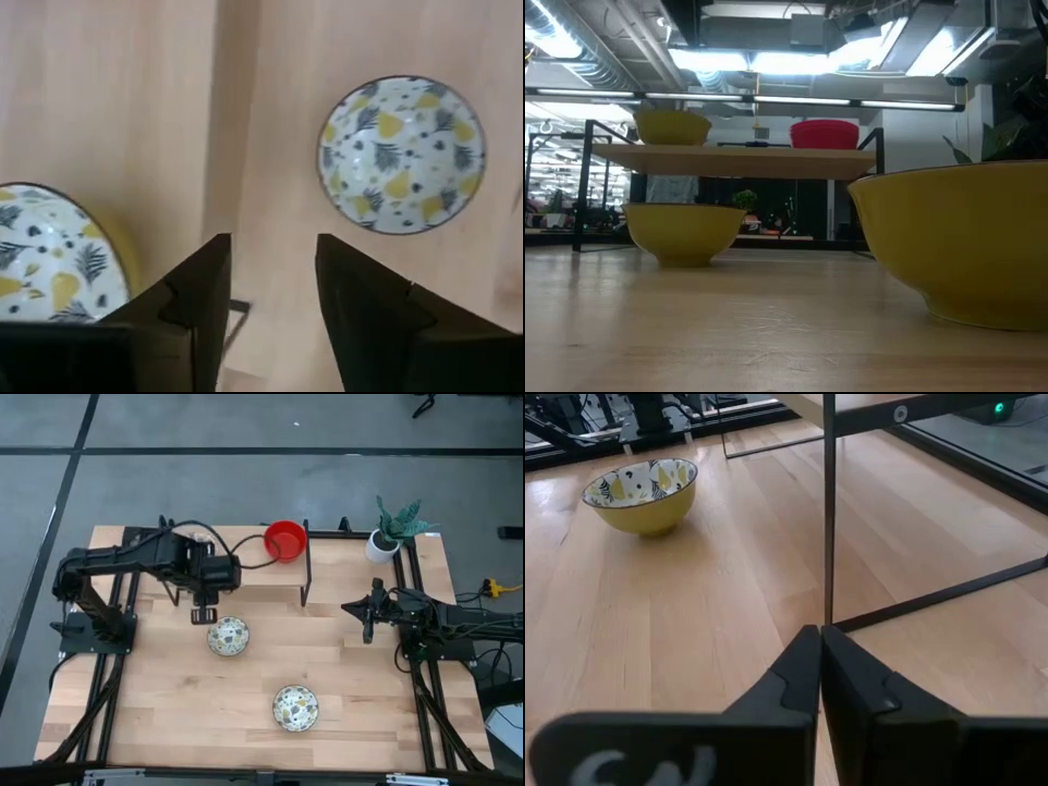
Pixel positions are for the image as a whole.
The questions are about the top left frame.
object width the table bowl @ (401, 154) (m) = 0.12
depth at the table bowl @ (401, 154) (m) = 0.33
